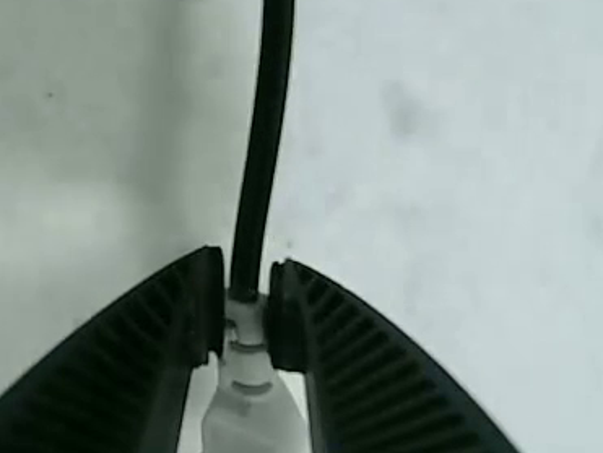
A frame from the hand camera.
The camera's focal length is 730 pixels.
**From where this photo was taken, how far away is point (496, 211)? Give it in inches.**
Around 5.8 inches

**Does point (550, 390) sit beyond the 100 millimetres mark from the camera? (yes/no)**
Yes

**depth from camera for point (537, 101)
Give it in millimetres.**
Around 140 millimetres

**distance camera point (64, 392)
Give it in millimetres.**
Around 98 millimetres

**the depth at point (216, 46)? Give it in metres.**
Around 0.132 metres

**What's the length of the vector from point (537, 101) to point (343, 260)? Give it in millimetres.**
Around 48 millimetres

